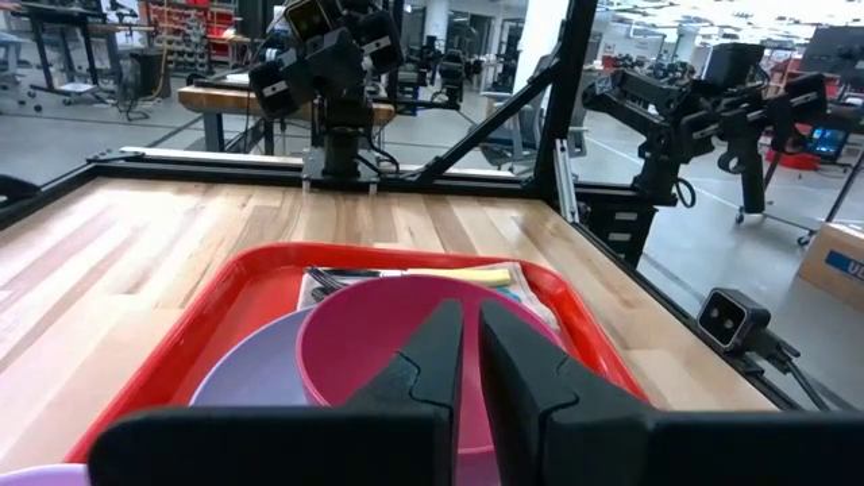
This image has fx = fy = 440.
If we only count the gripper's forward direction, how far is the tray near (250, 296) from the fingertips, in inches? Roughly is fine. It's 11 in.
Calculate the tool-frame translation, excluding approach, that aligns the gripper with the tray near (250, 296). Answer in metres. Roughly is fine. Go 0.19 m to the left and 0.13 m down.
